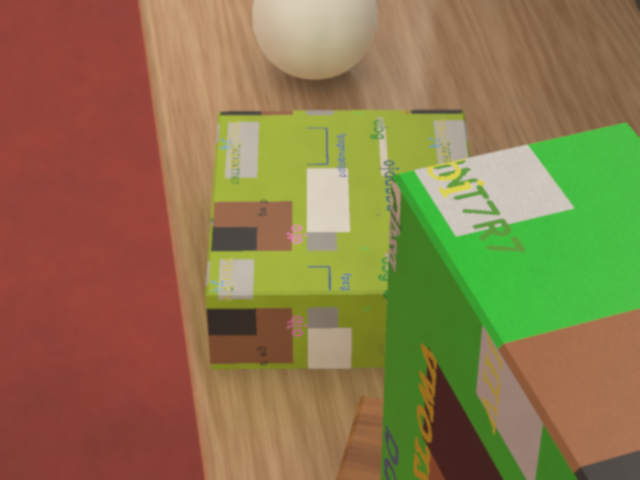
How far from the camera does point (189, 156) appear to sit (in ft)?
1.625

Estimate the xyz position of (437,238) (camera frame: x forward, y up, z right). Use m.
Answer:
(0.207, 0.000, 0.016)

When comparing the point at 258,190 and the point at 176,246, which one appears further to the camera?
the point at 176,246

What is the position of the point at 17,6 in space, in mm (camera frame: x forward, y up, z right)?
(2074, 319, -413)

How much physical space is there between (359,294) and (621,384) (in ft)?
0.720

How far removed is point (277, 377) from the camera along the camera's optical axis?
1.381 ft

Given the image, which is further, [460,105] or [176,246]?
[460,105]

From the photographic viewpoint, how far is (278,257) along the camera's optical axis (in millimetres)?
414

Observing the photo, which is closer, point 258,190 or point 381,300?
point 381,300

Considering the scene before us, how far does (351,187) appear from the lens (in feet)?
1.431

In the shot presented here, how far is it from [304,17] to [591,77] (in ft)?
0.345

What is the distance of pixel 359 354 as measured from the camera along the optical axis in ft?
1.374

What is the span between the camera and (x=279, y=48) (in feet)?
1.659

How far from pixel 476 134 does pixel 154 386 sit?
1.076m

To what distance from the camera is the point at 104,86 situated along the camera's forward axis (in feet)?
6.340

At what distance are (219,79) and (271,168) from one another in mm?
94

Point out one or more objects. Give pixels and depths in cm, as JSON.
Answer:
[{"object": "box", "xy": [310, 231], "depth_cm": 42.2}]

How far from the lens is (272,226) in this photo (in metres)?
0.423
